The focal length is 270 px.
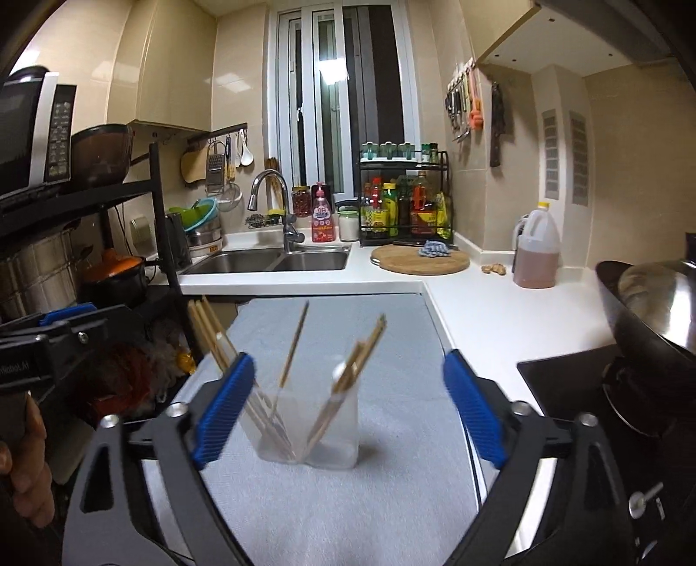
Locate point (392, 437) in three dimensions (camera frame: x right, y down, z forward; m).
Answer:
(0.063, 0.216, 0.330)

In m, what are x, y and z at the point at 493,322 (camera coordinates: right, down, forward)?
(0.305, 0.079, 0.499)

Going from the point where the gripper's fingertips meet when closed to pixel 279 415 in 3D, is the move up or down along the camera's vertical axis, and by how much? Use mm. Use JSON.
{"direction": "down", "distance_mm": 106}

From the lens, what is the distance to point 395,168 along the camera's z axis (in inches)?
42.54

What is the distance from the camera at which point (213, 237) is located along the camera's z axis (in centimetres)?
120.8

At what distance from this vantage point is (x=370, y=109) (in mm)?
1138

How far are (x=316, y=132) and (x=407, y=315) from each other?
1.089m

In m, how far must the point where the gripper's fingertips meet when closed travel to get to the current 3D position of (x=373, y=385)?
0.336

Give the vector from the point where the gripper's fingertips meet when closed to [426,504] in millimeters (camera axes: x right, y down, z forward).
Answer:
(91, 221, 95)

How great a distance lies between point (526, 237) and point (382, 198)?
0.634 metres

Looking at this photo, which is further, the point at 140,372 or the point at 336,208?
the point at 336,208

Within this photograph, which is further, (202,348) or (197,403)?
(202,348)

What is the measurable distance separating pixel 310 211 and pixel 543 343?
45.29 inches

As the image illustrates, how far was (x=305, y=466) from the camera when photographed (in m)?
0.291

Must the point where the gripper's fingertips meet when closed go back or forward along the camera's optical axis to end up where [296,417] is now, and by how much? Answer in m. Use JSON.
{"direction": "forward", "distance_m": 0.128}

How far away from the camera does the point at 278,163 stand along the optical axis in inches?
50.12

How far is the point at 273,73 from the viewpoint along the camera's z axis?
1.078 m

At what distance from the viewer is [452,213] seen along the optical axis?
1059 millimetres

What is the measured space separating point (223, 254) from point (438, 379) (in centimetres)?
113.3

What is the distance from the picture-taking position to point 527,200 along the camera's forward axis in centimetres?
70.6

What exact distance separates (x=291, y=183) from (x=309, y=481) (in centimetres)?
135.3

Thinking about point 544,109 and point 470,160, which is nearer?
point 544,109

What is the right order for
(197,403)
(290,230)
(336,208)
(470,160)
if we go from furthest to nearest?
(336,208) → (290,230) → (470,160) → (197,403)

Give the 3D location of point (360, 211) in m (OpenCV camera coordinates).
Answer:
(0.058, -0.325, 1.156)

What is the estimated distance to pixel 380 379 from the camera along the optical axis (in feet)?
1.466

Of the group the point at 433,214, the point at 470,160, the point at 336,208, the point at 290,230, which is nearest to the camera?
the point at 470,160

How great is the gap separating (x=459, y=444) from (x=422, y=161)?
1.067 meters
